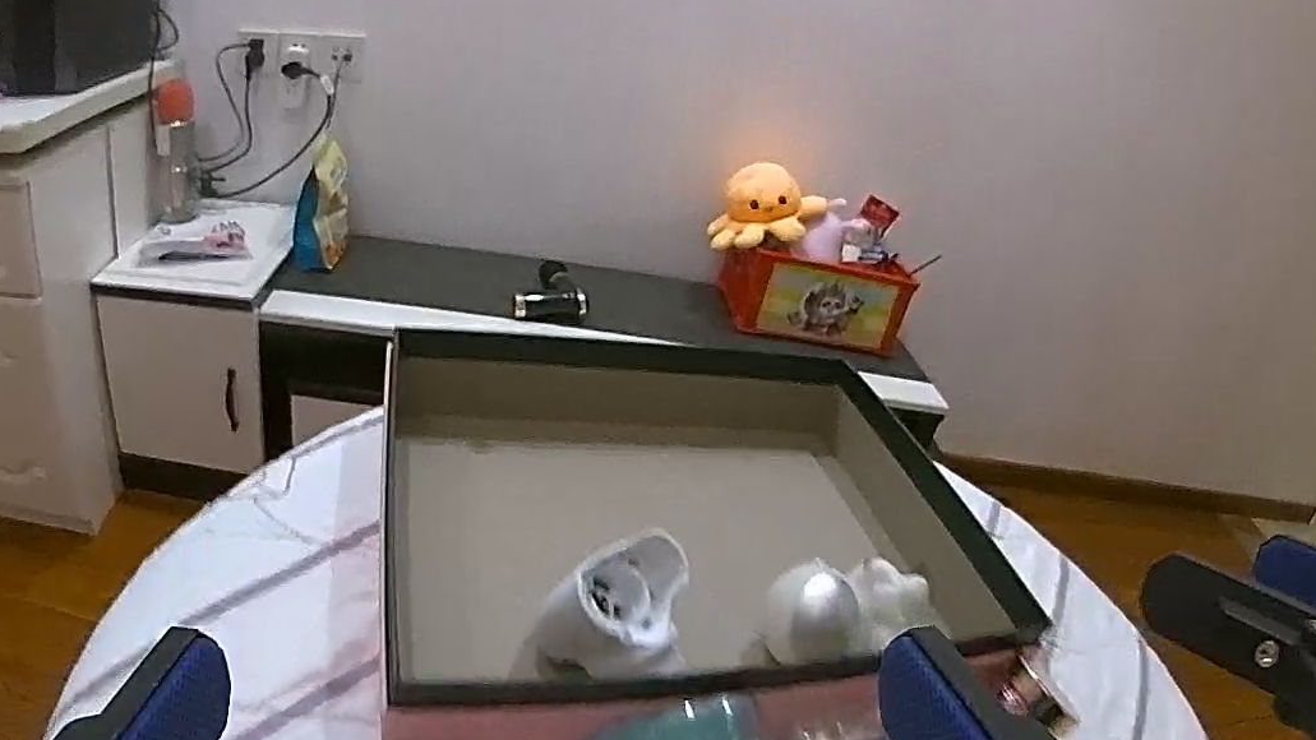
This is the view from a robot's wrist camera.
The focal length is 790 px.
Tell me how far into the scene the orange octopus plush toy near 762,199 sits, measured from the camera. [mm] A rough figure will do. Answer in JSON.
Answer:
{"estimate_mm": 1279}
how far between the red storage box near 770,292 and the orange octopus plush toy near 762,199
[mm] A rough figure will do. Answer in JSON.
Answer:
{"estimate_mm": 162}
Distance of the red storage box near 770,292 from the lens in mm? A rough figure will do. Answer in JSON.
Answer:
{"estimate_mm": 1321}
